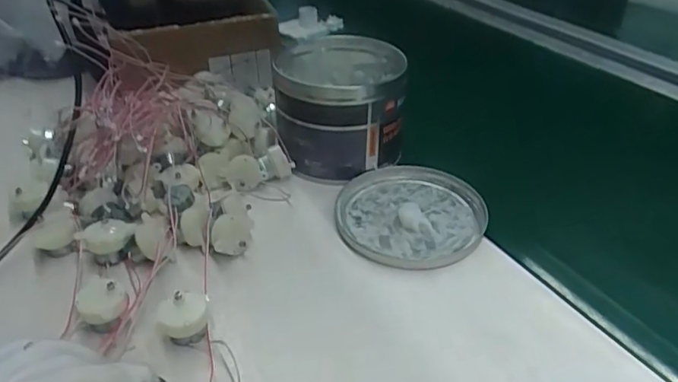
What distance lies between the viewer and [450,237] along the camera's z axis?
449 millimetres

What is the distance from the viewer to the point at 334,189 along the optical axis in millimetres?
499

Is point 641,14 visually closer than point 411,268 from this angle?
No

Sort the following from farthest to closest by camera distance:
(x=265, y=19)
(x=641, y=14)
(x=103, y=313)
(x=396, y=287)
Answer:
(x=641, y=14) → (x=265, y=19) → (x=396, y=287) → (x=103, y=313)

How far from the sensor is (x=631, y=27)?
105.6 centimetres

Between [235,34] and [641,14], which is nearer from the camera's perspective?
[235,34]

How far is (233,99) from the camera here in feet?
1.76

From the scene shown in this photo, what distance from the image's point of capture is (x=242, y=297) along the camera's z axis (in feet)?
1.32

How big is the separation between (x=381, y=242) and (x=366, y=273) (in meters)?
0.04

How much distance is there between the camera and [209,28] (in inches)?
21.98

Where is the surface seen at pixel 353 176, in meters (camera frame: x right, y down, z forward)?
(0.013, -0.014, 0.510)

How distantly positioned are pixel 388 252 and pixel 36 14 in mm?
495

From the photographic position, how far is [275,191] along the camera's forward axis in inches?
19.22

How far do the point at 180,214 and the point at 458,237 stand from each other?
9.13 inches

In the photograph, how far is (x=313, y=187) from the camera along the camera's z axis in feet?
1.66

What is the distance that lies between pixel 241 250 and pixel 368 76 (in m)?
0.24

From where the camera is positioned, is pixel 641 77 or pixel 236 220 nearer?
pixel 236 220

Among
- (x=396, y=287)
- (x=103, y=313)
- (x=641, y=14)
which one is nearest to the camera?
(x=103, y=313)

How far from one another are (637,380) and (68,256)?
0.42 m

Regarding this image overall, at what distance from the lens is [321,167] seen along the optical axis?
19.72 inches

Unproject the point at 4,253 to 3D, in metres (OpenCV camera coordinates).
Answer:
(-0.254, 0.048, 0.404)

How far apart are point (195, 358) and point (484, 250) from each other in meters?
0.23

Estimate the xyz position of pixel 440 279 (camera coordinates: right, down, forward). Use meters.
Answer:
(0.077, 0.067, 0.404)
